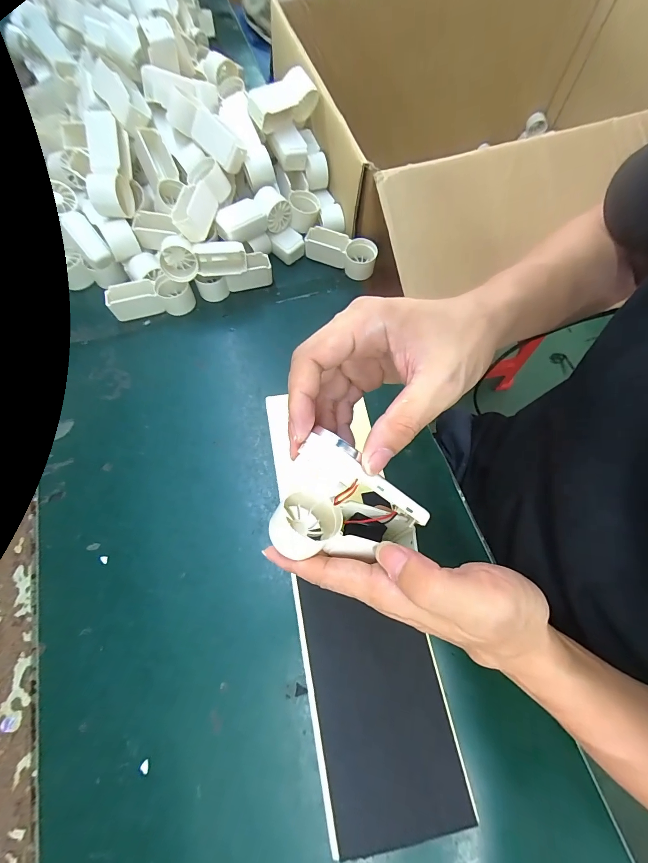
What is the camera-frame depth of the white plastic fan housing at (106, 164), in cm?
36.6
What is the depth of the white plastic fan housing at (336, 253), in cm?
43.5
